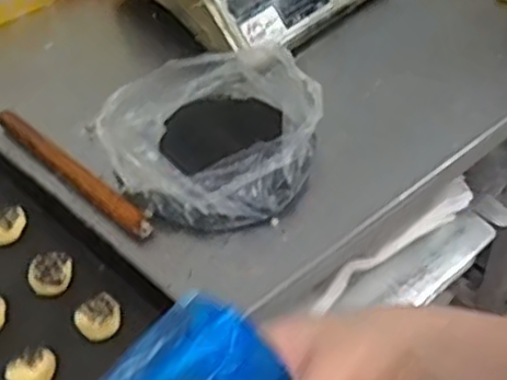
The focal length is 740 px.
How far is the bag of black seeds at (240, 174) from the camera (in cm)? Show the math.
Endpoints: (94, 120), (321, 120)
Real size ≈ 27.5 cm
Apparent size = 321 - 94 = 227 px
Distance = focal length × real size / apparent size = 740 × 27.5 / 227 = 89.6 cm
